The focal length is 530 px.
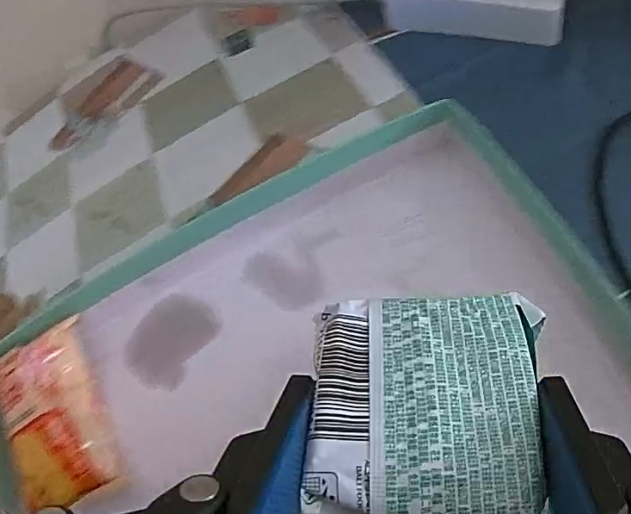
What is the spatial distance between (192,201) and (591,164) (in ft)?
0.713

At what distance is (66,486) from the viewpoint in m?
0.201

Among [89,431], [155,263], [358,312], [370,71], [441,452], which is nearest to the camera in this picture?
[441,452]

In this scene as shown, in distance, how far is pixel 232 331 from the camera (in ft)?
0.814

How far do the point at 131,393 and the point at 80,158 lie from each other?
0.623 ft

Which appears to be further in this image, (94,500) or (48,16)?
(48,16)

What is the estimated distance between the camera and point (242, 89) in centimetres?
33.5

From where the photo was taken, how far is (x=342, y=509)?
0.097m

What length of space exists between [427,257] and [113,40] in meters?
0.341

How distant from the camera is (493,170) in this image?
22.8cm

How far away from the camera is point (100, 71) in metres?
0.390

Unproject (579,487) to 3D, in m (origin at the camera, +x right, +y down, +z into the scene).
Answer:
(0.041, 0.038, 0.071)

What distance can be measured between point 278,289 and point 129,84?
0.230 meters

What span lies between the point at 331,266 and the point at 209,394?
0.083 m

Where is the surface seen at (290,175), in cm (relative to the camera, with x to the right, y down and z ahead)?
(-1.2, -3.9, 25.0)

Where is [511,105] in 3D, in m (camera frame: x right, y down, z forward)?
(0.106, -0.084, 0.269)

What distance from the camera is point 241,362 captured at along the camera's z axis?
9.40 inches

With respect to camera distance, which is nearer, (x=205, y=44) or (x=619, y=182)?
(x=619, y=182)

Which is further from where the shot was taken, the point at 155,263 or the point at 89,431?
the point at 155,263

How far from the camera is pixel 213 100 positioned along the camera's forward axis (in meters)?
0.337

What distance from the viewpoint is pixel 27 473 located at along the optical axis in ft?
0.666

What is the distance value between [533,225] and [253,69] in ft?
0.722

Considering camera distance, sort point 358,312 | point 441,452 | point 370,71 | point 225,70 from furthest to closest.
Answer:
1. point 225,70
2. point 370,71
3. point 358,312
4. point 441,452
